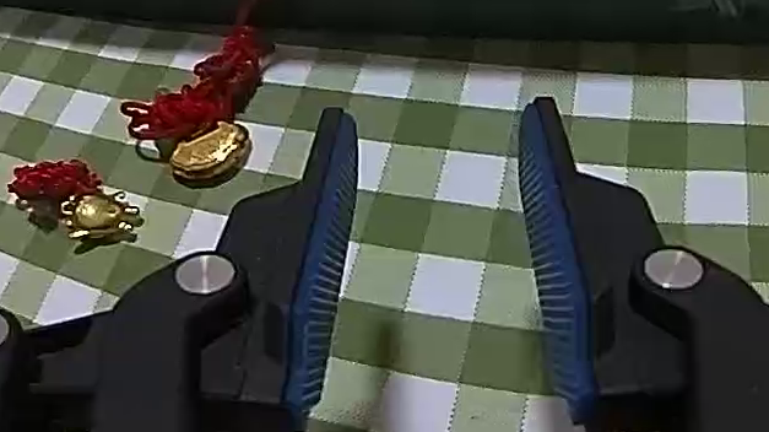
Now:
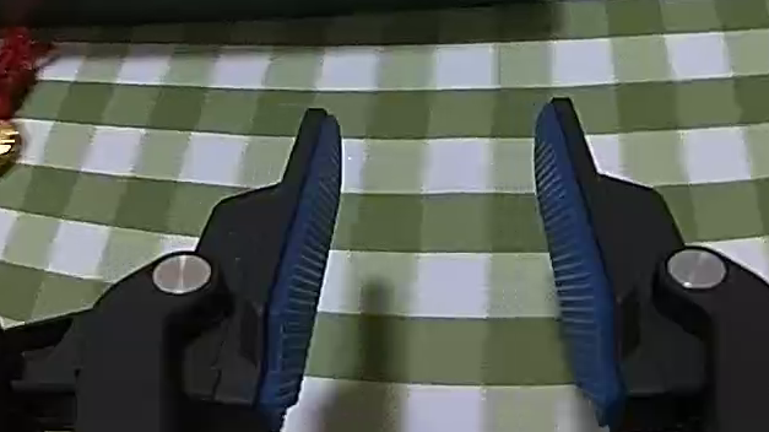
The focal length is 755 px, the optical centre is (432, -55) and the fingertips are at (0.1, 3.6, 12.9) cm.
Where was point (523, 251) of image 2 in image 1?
out of view
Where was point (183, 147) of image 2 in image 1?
[438, 165]
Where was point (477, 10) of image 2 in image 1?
[722, 47]
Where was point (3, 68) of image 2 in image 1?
[226, 68]
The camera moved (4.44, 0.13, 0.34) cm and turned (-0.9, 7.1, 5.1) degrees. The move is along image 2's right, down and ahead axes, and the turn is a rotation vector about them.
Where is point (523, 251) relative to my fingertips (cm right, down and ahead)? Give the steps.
Same point in image 1: out of view, so can't triangulate
Estimated depth ≈ 14.4 cm
Right of the camera ≈ 1.8 cm
Down from the camera ≈ 6.2 cm
From the fingertips = (right, down, depth) − fingertips = (1.8, 6.2, 14.4) − (0.1, 3.6, 12.9) = (1.7, 2.6, 1.5) cm
Between the fingers? no
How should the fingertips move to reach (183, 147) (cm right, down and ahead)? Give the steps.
Same point in image 1: (438, 165)
Lens distortion: too large to triangulate
Estimated depth ≈ 17.2 cm
Right of the camera ≈ -6.1 cm
Down from the camera ≈ 4.9 cm
From the fingertips = (right, down, depth) − fingertips = (-6.1, 4.9, 17.2) − (0.1, 3.6, 12.9) = (-6.2, 1.3, 4.3) cm
Between the fingers? no
